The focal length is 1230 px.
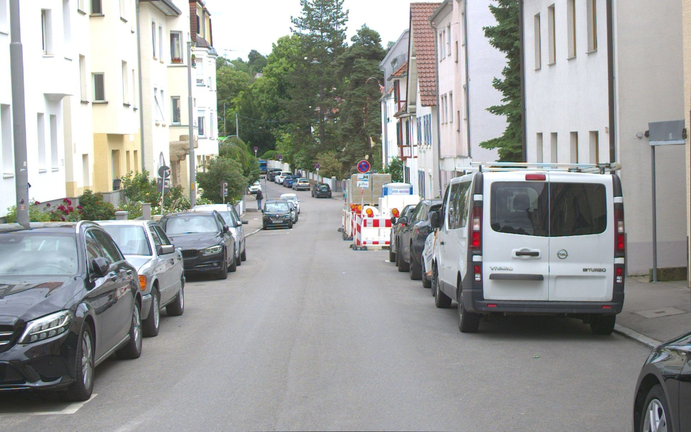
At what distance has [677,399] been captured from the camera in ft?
20.9

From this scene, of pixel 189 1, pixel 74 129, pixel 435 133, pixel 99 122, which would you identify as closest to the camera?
pixel 74 129

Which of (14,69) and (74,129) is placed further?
(74,129)

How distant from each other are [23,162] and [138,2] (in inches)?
842

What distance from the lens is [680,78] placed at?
72.9ft

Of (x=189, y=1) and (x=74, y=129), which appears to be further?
(x=189, y=1)

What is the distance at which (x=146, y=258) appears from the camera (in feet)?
51.8

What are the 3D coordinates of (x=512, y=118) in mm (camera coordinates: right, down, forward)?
(6311, -3430, 46005)

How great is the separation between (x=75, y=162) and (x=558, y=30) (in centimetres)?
1540

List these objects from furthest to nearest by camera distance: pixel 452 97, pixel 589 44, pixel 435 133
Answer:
pixel 435 133
pixel 452 97
pixel 589 44

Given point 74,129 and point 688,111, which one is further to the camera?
point 74,129

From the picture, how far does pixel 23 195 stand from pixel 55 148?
22.9ft

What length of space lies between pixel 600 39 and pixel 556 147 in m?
5.39

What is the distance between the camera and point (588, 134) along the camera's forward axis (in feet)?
87.3

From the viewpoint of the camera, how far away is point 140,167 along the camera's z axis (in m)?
50.6

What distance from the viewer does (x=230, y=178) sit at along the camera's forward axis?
70.8 m

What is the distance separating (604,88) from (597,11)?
5.40 ft

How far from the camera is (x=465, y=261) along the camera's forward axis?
51.7ft

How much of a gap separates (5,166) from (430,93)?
45246 mm

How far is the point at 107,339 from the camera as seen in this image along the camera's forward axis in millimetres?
10439

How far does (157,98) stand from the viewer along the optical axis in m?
57.2

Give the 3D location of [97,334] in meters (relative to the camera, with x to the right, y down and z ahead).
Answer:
(-2.00, 1.00, 10.06)

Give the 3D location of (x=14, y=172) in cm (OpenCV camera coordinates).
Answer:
(-723, -86, 2714)
